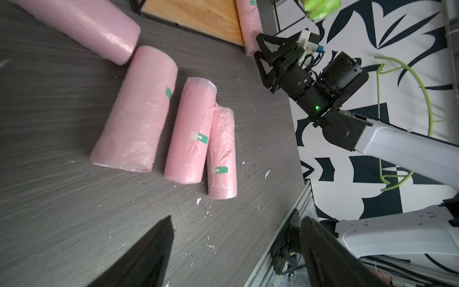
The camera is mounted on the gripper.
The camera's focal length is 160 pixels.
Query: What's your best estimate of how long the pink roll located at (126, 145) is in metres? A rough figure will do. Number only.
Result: 0.13
